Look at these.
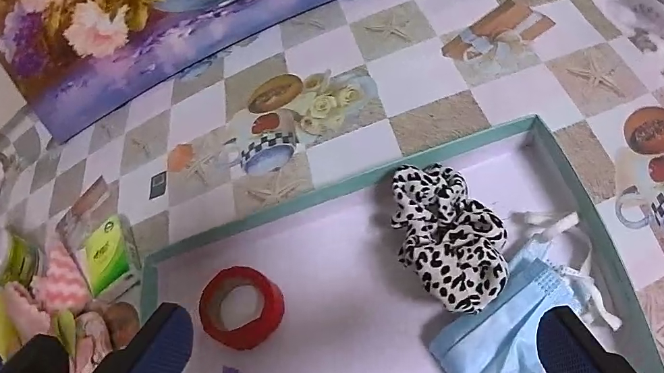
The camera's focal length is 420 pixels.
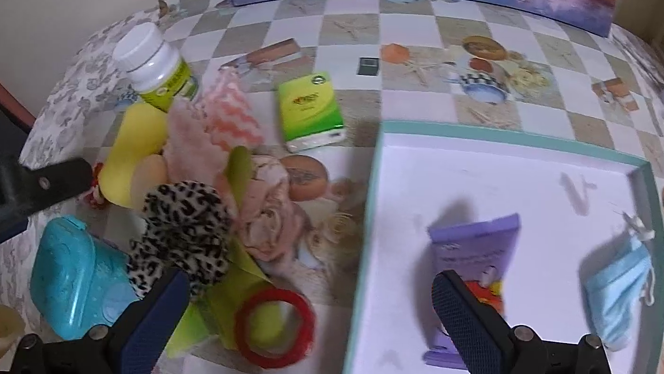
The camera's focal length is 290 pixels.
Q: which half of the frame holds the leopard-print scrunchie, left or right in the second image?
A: Left
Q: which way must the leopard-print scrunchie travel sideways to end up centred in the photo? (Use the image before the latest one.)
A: Left
